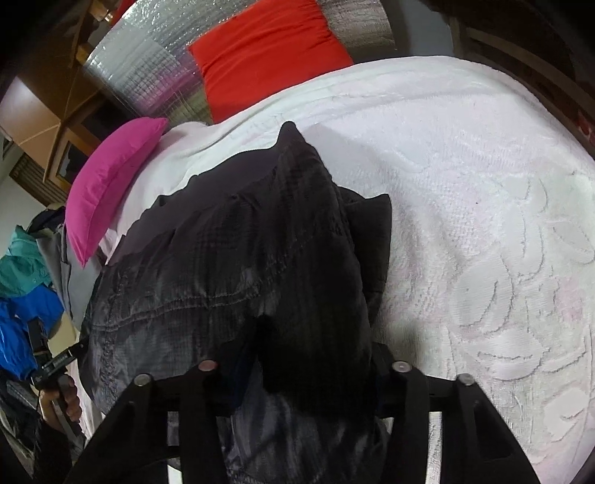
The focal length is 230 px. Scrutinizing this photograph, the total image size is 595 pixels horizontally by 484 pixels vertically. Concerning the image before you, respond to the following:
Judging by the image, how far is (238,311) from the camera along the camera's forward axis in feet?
0.395

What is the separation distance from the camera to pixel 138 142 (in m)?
0.325

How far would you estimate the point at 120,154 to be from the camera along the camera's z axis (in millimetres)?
319

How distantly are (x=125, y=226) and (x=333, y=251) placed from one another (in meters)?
0.555

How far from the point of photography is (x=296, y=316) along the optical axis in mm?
106

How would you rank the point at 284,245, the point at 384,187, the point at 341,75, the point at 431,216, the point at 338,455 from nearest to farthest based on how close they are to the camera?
1. the point at 338,455
2. the point at 284,245
3. the point at 431,216
4. the point at 384,187
5. the point at 341,75

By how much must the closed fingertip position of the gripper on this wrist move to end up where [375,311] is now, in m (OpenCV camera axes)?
(0.044, -0.005, 0.003)

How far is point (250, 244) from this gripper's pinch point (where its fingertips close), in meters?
0.055

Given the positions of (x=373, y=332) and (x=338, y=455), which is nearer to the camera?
(x=338, y=455)

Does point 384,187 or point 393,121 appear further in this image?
point 393,121

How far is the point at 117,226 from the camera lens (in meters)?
0.451

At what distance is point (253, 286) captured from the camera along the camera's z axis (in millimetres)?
122

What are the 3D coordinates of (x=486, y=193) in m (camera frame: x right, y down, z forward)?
(0.145, -0.052, 0.130)

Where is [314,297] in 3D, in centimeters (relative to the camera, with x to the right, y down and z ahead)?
(0.6, 1.7, 10.5)

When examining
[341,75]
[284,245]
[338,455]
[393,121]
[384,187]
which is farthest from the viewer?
[341,75]

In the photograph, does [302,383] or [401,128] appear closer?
[302,383]

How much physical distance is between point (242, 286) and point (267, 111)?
36.6 cm

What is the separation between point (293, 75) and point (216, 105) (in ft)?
0.721

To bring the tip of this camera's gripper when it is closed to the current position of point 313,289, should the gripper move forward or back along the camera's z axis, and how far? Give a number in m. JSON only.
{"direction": "back", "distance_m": 0.023}

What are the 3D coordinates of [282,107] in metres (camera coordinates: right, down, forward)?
(-0.033, -0.262, 0.331)

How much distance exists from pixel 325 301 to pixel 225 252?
0.231ft

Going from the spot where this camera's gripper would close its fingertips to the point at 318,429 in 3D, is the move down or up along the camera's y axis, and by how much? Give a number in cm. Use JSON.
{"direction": "down", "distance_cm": 3.7}

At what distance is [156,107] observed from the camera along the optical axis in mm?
605

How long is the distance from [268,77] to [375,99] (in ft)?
1.049

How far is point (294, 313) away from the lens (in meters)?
0.106

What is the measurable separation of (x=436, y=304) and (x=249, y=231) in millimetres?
123

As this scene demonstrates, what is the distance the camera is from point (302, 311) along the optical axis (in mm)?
104
